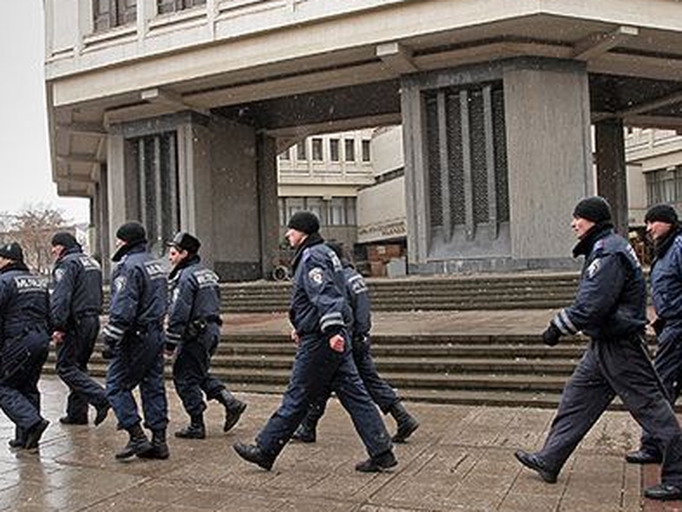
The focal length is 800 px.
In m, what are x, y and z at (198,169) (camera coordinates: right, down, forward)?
(-4.80, -2.93, 26.92)

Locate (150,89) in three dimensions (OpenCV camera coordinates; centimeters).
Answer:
(-602, -525, 2505)

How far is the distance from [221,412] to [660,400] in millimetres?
4851

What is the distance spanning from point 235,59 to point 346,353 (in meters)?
19.1

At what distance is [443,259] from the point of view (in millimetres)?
23065

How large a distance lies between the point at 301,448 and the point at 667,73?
2251 cm

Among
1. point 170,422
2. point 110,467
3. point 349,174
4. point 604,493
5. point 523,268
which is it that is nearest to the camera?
point 604,493

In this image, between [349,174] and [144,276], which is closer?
[144,276]

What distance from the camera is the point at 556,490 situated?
17.4ft

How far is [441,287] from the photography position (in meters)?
18.7

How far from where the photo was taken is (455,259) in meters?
22.9

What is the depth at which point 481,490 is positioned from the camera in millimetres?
5363

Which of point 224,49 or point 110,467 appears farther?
point 224,49

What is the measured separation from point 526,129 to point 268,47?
25.2 feet

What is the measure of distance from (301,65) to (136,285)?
702 inches

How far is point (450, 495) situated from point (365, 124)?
26.7m

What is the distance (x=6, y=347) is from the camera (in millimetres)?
6995

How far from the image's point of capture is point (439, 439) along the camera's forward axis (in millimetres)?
6956

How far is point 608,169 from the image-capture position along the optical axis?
3054cm

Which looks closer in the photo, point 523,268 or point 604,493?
point 604,493

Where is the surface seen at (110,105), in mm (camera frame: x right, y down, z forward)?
(-7869, -5147, 27072)

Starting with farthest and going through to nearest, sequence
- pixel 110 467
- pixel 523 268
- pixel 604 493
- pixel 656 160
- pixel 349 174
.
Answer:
pixel 349 174, pixel 656 160, pixel 523 268, pixel 110 467, pixel 604 493

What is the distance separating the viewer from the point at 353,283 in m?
7.17
